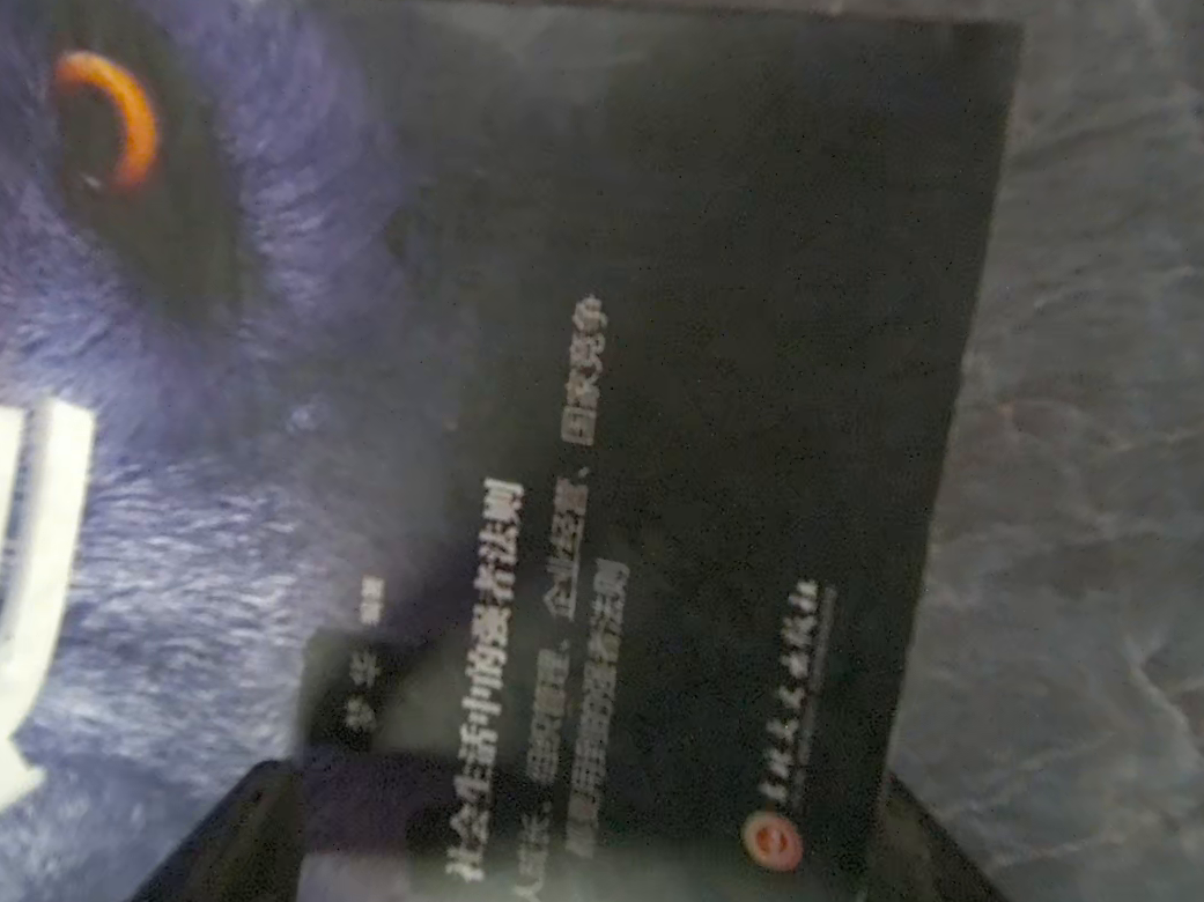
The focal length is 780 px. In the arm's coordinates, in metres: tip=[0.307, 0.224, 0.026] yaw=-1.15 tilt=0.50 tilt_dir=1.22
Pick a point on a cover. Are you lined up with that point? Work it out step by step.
Cover: at (285, 294)
Spot straight below the gripper: (554, 804)
Error right in the image ≈ -0.033 m
Error up in the image ≈ 0.058 m
Image right, in the arm's axes = (cos(yaw), sin(yaw)) = (cos(-1.15), sin(-1.15)) = (0.408, -0.913)
Image up, in the arm's axes = (-sin(yaw), cos(yaw)) = (0.913, 0.408)
Move = error right * image right + error up * image up = -0.033 * (0.408, -0.913) + 0.058 * (0.913, 0.408) = (0.039, 0.054) m
Goal = tip + move = (0.307, 0.224) + (0.039, 0.054) = (0.346, 0.278) m
Length of the move = sqrt(0.039^2 + 0.054^2) = 0.067 m
Lined up (within 0.02 m)? 0.067 >= 0.02, so no
